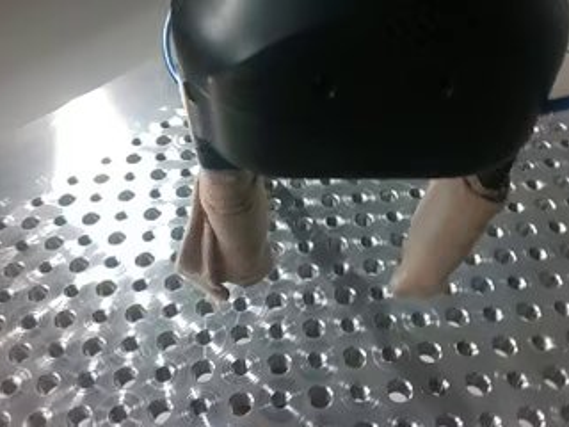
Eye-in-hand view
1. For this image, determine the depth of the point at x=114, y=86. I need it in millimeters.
approximately 340 mm
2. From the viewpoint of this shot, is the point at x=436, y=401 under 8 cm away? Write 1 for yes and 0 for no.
0
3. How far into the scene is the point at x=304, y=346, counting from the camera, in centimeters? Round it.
approximately 20 cm
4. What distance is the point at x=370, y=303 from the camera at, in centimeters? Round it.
approximately 22 cm
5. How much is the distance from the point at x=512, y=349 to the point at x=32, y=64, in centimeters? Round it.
approximately 33 cm
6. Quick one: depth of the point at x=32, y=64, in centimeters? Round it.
approximately 36 cm
